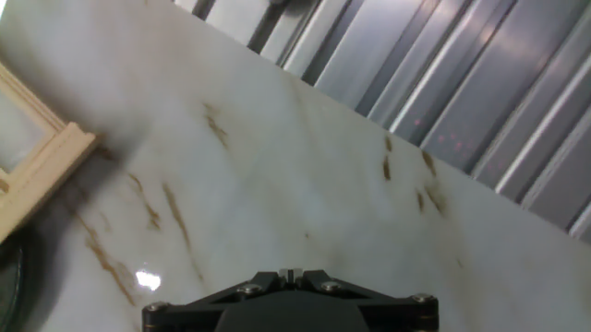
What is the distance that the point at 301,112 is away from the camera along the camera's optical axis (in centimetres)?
27.0

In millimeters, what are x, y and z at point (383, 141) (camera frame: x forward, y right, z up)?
(271, 56, 13)

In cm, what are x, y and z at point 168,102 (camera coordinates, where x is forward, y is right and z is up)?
(27.3, -8.5, 3.9)

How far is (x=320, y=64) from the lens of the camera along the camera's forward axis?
26.7 cm

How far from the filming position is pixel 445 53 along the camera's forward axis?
26.2 centimetres

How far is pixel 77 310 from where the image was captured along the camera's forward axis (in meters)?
0.30

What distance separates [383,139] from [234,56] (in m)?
0.11

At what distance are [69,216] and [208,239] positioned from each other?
9.7cm

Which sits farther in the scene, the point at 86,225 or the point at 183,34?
the point at 86,225

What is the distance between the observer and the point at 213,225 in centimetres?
28.6

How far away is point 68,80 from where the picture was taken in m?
0.27

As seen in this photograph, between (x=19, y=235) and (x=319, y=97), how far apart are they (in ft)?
0.71

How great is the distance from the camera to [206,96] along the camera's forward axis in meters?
0.27

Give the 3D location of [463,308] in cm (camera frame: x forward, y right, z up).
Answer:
(28.7, 11.3, -10.0)

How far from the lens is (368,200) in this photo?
0.28m

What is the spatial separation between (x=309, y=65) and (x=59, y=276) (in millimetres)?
229

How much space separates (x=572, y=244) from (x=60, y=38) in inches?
14.17

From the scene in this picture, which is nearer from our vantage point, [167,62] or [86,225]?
[167,62]

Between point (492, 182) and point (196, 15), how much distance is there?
219 mm

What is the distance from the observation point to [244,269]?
0.29 m
